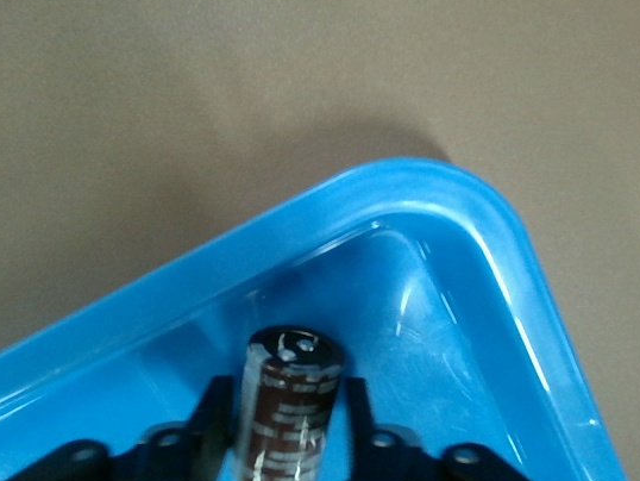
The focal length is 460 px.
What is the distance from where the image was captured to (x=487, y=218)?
0.116 m

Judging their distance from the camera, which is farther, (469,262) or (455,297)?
(455,297)

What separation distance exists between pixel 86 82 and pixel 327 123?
0.238ft

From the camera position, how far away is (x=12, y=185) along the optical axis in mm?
142

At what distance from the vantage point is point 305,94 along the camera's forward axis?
0.138 meters

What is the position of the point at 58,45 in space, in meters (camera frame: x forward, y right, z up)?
(0.132, -0.076, 0.056)

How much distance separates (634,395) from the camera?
0.554 feet

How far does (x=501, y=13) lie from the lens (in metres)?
0.134

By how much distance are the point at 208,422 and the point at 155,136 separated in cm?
8.6

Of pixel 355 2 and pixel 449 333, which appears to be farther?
pixel 449 333

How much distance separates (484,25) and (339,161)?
57 mm

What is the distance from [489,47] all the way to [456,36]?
1.1 centimetres

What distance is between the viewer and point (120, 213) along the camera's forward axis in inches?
5.74

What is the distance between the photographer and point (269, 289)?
0.151 meters

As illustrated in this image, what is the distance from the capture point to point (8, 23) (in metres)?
0.130

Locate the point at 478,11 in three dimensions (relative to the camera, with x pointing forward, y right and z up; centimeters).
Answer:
(13.3, 4.6, 6.6)

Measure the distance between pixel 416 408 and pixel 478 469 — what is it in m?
0.062

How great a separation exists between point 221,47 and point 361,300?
3.51 inches

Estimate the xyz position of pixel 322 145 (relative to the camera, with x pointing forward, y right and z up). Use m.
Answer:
(0.142, 0.001, 0.029)

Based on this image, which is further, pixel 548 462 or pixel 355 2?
pixel 548 462

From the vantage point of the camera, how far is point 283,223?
11.5cm
